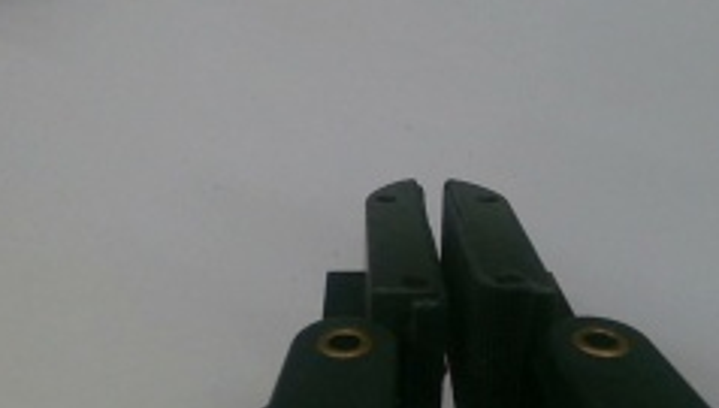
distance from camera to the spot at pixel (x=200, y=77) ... 0.216 meters
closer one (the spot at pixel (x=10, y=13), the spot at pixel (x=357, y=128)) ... The spot at pixel (x=357, y=128)
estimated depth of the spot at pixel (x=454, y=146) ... 0.190 meters
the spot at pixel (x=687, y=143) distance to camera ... 0.185 meters
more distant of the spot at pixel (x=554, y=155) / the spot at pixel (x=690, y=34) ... The spot at pixel (x=690, y=34)
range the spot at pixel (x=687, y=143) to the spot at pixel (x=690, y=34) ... 0.051 meters
